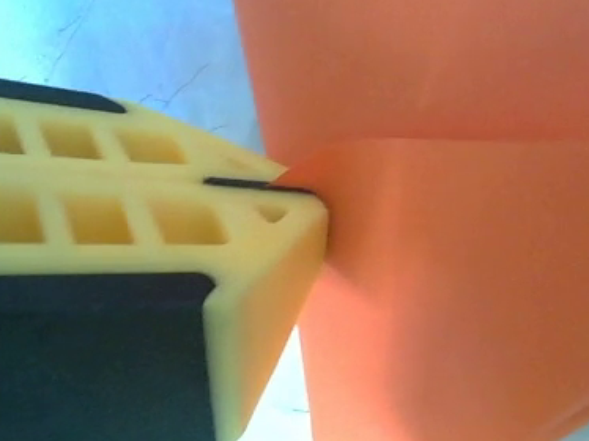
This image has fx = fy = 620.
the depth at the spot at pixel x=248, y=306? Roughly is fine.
approximately 8 centimetres

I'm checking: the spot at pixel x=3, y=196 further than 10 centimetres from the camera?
no

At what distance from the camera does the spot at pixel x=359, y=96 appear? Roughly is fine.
approximately 10 centimetres

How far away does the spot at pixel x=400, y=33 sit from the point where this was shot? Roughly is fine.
approximately 9 centimetres

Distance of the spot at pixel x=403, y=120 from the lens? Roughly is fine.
approximately 9 centimetres

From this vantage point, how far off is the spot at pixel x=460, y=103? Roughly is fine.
approximately 9 centimetres

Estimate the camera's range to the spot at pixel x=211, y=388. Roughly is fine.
approximately 8 centimetres

